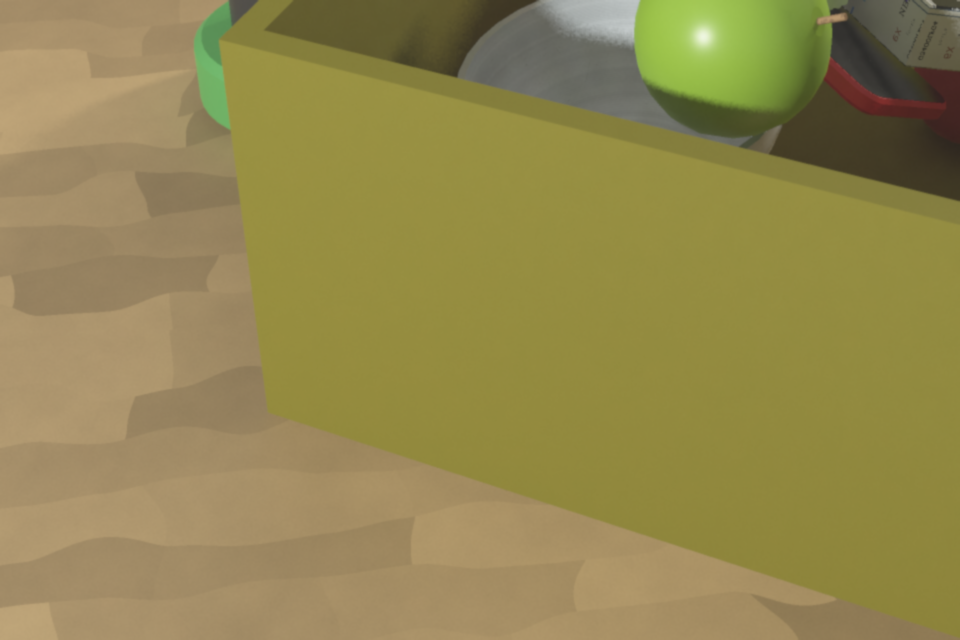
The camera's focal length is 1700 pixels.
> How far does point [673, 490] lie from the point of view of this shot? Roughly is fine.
59 centimetres.
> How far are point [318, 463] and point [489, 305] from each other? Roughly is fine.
11 centimetres.
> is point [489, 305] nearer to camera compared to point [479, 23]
Yep.
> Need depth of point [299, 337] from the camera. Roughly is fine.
62 centimetres.
